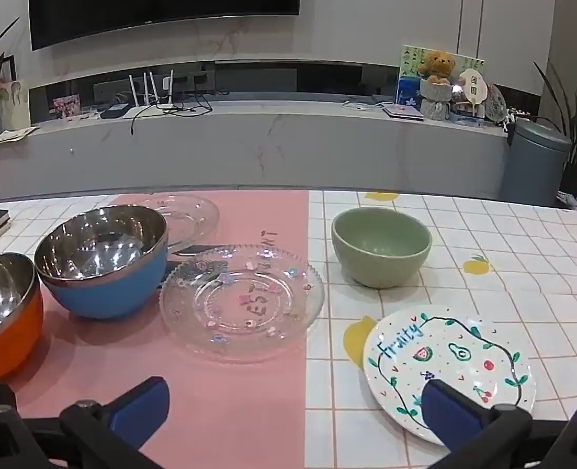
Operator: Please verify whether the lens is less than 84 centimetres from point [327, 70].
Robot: no
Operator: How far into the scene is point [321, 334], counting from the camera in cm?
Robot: 32.9
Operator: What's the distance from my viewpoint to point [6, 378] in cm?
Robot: 26.5
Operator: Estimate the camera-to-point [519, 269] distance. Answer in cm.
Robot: 42.0
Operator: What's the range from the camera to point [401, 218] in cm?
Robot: 40.6
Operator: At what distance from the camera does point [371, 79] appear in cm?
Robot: 163.9
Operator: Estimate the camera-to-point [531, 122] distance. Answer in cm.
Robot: 131.7
